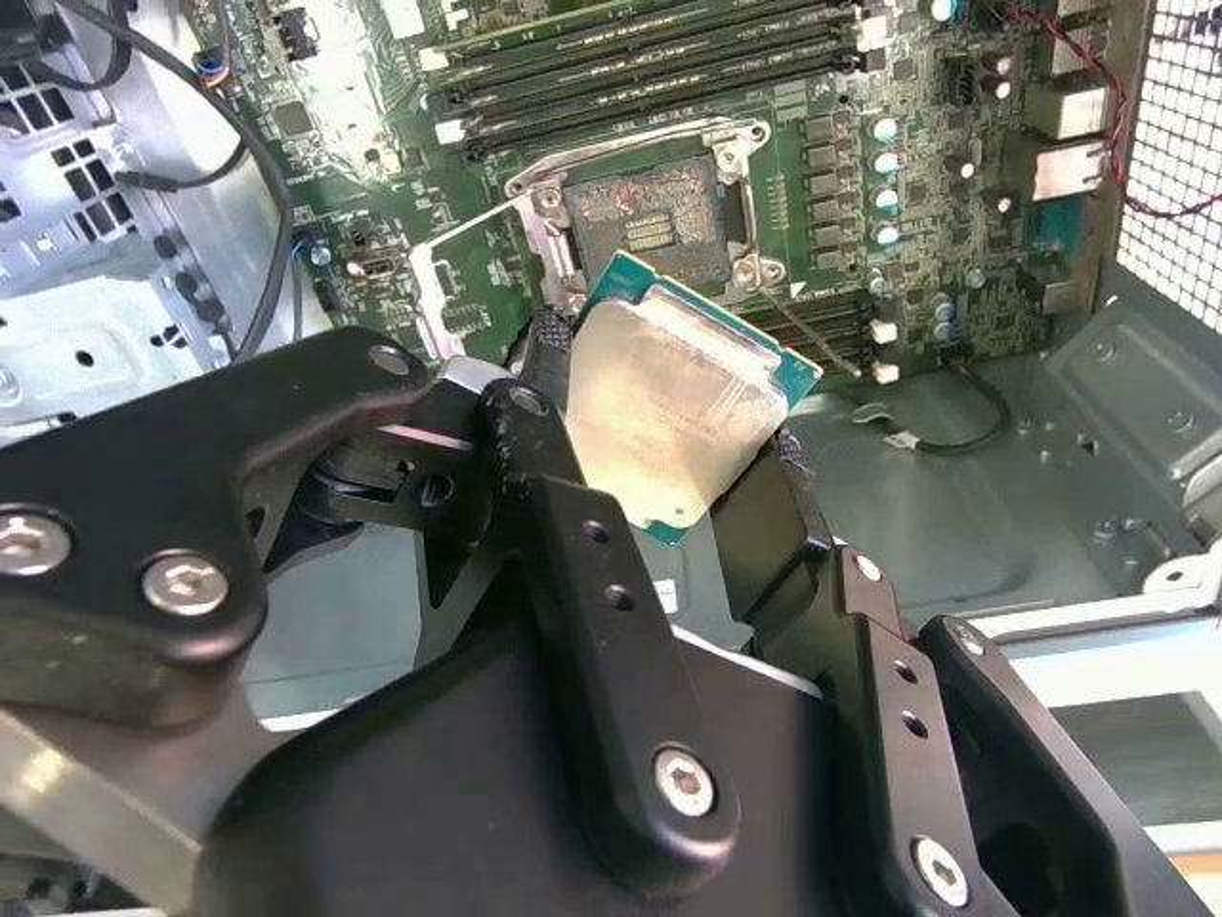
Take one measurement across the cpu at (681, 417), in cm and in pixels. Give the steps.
Real size ~ 4.1 cm
Edge pixels: (571, 351), (751, 460)
Size in the image = sqrt((751 - 571)**2 + (460 - 351)**2) = 210 px
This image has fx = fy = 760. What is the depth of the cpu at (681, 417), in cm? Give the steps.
Depth = focal length * real size / size in the image = 760 * 4.1 / 210 = 14.8 cm
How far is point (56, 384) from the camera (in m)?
0.255
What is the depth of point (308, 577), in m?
0.327
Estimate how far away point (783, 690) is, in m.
0.090
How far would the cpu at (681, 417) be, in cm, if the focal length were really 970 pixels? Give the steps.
Depth = focal length * real size / size in the image = 970 * 4.1 / 210 = 18.9 cm
